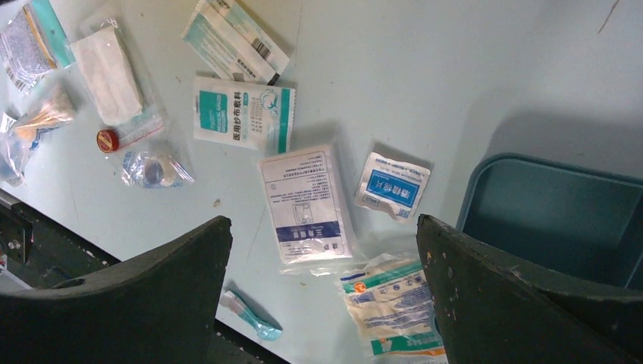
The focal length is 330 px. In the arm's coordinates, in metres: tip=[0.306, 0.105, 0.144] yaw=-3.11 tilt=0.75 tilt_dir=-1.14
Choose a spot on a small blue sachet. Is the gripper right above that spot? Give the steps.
Small blue sachet: pixel (393, 186)
Where the gripper would land: (376, 173)
Error right in the picture ≈ 0.014 m
Error up in the picture ≈ -0.009 m
Picture right, in the arm's axes = (cos(yaw), sin(yaw)) = (cos(-3.11), sin(-3.11)) = (-1.000, -0.032)
Picture up, in the arm's axes = (-sin(yaw), cos(yaw)) = (0.032, -1.000)
Move = error right · picture right + error up · picture up = 0.014 · (-1.000, -0.032) + (-0.009) · (0.032, -1.000) = (-0.014, 0.009) m
Goal = tip + move = (0.306, 0.105) + (-0.014, 0.009) = (0.292, 0.114) m
Distance to move = √((-0.014)² + 0.009²) = 0.017 m
Lined up (within 0.02 m)? 0.017 < 0.02, so yes
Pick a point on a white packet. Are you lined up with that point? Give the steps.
White packet: pixel (307, 201)
Where the gripper would land: (376, 173)
Error right in the picture ≈ -0.053 m
Error up in the picture ≈ -0.023 m
Picture right, in the arm's axes = (cos(yaw), sin(yaw)) = (cos(-3.11), sin(-3.11)) = (-1.000, -0.032)
Picture up, in the arm's axes = (-sin(yaw), cos(yaw)) = (0.032, -1.000)
Move = error right · picture right + error up · picture up = -0.053 · (-1.000, -0.032) + (-0.023) · (0.032, -1.000) = (0.052, 0.025) m
Goal = tip + move = (0.306, 0.105) + (0.052, 0.025) = (0.358, 0.130) m
Distance to move = √(0.052² + 0.025²) = 0.058 m
Lined up (within 0.02 m)? 0.058 ≥ 0.02, so no
